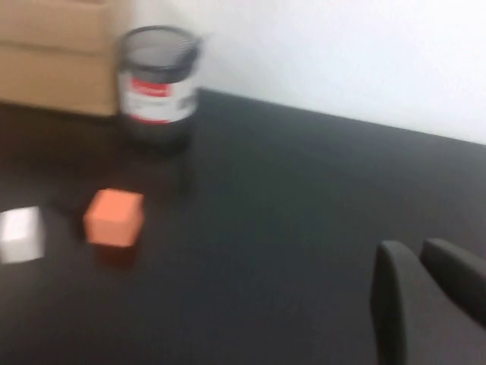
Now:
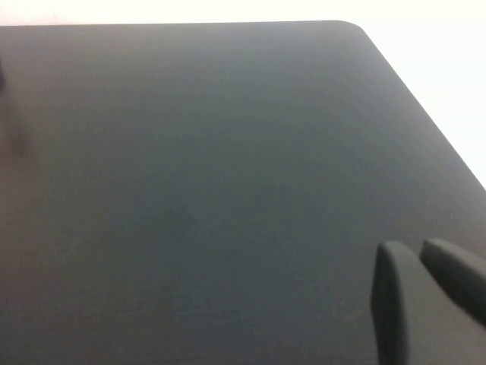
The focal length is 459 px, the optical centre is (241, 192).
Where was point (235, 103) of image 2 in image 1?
[349, 240]
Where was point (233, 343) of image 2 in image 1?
out of view
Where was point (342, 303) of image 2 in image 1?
out of view
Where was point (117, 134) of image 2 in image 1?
[244, 258]
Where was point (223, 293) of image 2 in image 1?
out of view
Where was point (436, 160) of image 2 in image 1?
out of view
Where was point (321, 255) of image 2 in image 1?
out of view
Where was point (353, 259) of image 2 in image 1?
out of view
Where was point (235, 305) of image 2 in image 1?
out of view
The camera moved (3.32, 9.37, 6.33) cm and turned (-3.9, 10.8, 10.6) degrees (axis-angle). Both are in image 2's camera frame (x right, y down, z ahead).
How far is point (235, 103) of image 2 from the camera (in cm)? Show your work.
Same point in image 1: (349, 240)
Lens distortion: small
Without the rotation = (349, 240) rotated by (3.9, -10.8, -10.6) degrees = (265, 196)
Shift in y = 196 − 103 = 93 px
Pixels from centre = 196 − 192 = 4 px
Depth = (focal length × move down − pixels from centre × move ahead) ÷ shift = (459 × 9.37 − 4 × 6.33) ÷ 93 = (4300.83 − 25.32) ÷ 93 = 4275.51 ÷ 93 = 46.0 cm
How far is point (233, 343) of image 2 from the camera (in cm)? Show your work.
Same point in image 1: out of view, so can't triangulate
Estimated depth ≈ 26.4 cm
